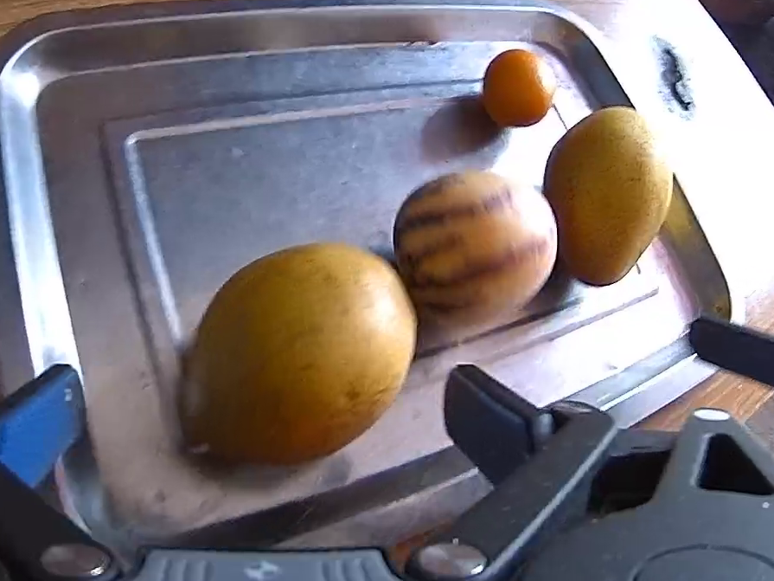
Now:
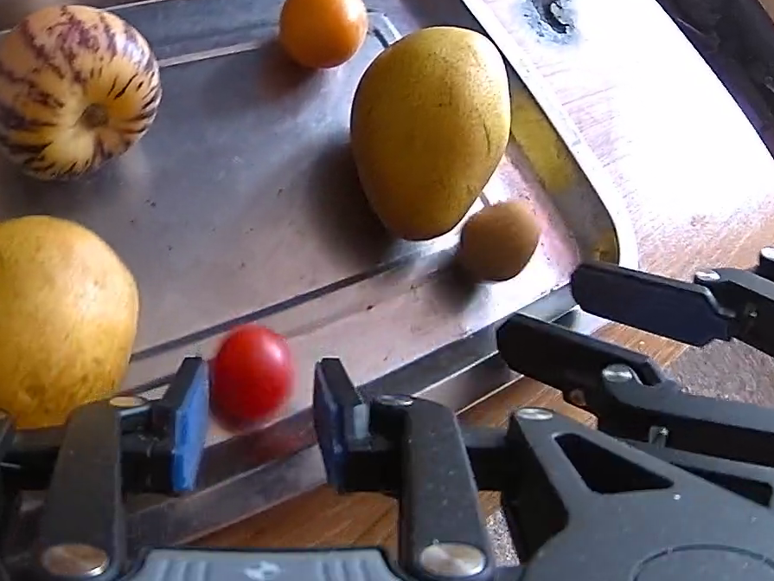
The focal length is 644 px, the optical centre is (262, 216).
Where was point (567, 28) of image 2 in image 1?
[689, 105]
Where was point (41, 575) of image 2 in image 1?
on the gripper
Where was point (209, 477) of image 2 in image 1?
[440, 475]
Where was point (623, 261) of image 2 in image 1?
[734, 318]
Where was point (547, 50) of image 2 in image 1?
[675, 124]
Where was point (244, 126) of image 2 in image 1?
[453, 173]
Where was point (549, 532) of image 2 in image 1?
on the gripper
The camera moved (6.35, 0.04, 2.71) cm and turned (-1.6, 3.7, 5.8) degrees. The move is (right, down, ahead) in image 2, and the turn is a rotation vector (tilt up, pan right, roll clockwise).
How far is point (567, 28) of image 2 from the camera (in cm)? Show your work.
In image 1: (689, 105)
Lens distortion: too large to triangulate
Estimated depth: about 30.4 cm
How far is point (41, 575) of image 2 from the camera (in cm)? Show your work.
In image 1: it moves with the camera, so can't triangulate
Estimated depth: about 5.8 cm
